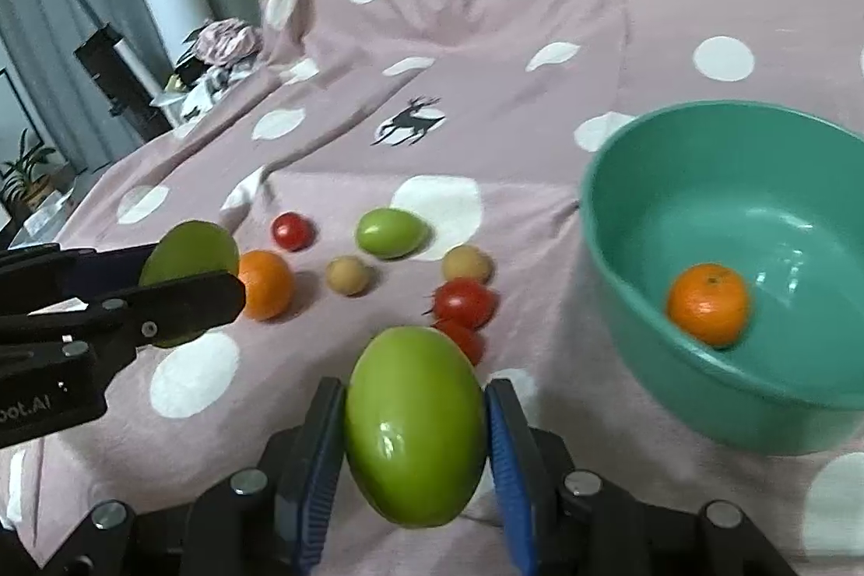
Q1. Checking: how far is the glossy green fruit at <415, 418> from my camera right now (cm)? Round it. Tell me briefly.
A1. 10cm, roughly.

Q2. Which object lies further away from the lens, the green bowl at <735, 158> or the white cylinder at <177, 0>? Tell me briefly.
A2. The white cylinder is the more distant one.

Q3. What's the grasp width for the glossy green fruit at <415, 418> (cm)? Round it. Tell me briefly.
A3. About 3cm, judging by the image.

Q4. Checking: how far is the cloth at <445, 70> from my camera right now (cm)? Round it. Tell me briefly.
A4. Close to 56cm.

